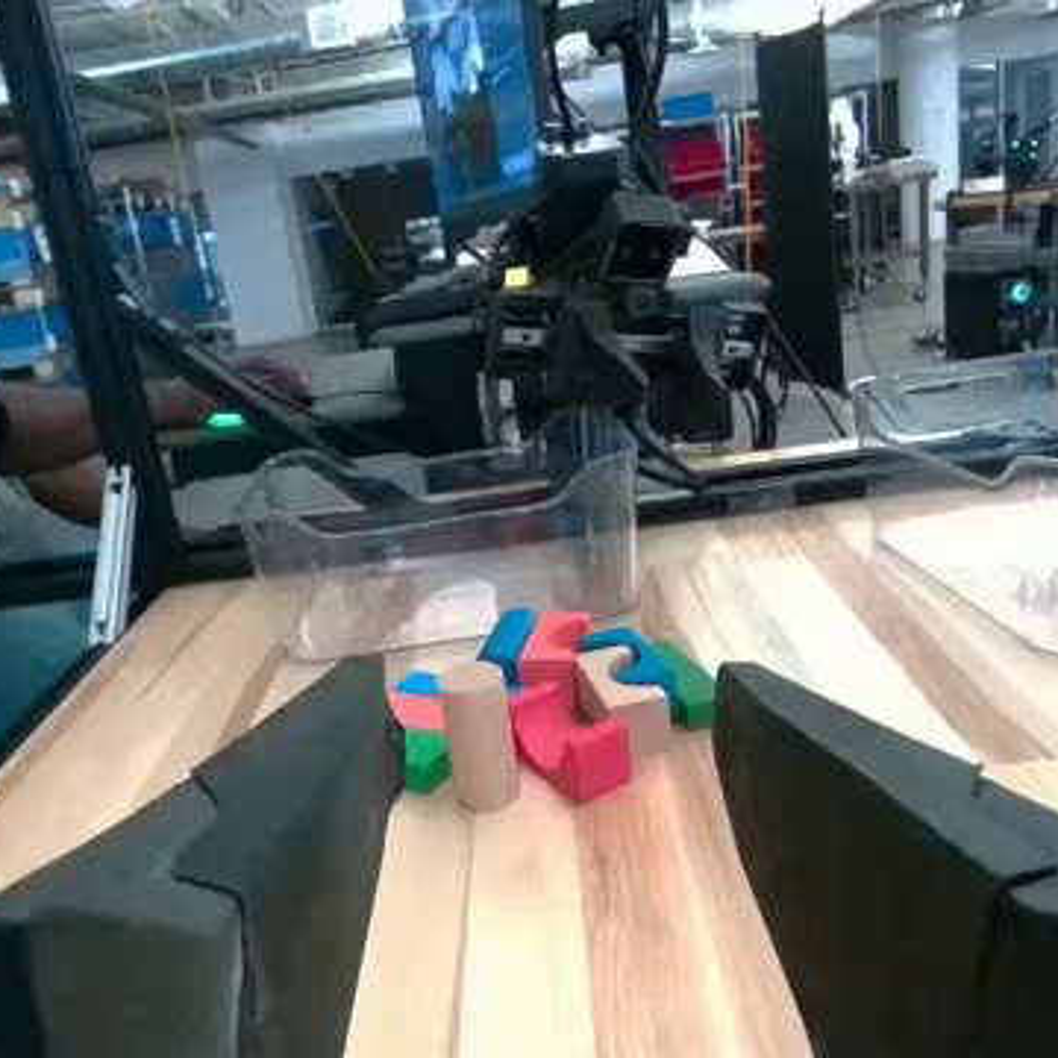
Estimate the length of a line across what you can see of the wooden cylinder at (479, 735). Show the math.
Physical size ≈ 6.4 cm
Endpoints: (469, 662), (489, 808)
Size in pixels = √((489 - 469)² + (808 - 662)²) = 147 px
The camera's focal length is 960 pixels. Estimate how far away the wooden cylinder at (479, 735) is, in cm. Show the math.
Depth = focal length · physical size / size in pixels = 960 · 6.4 / 147 = 41.8 cm
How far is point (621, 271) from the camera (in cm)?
59.5
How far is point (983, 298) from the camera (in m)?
3.531
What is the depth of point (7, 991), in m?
0.038
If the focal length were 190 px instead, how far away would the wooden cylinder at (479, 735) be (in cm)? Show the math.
Depth = focal length · physical size / size in pixels = 190 · 6.4 / 147 = 8.3 cm
